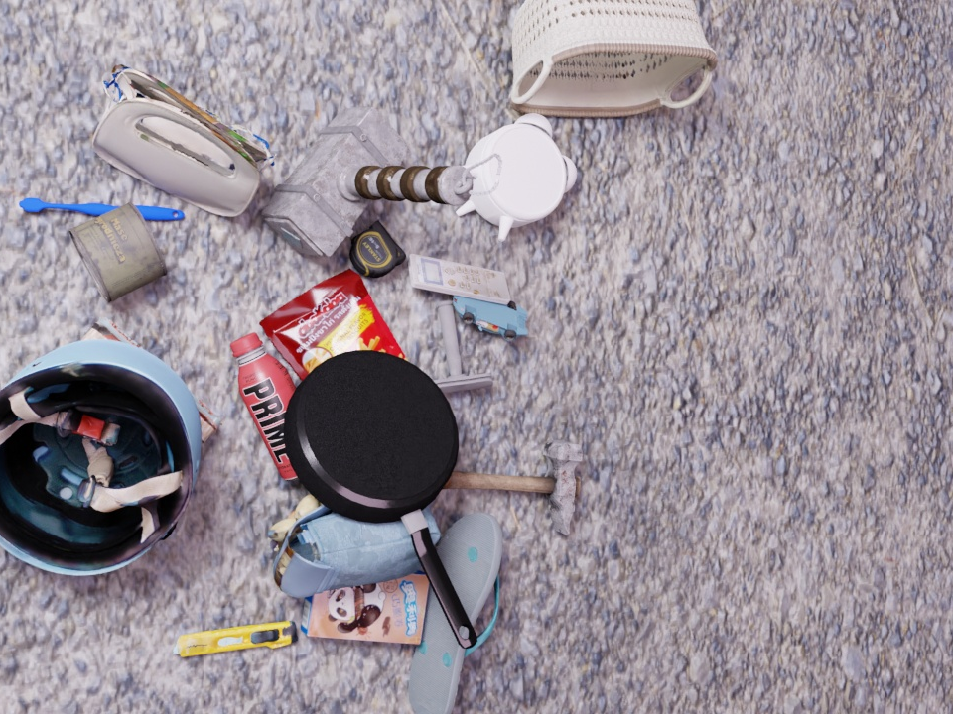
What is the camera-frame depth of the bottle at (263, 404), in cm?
107.5
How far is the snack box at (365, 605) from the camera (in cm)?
112.5
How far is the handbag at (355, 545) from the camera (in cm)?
105.6
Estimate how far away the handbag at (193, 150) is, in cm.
97.7
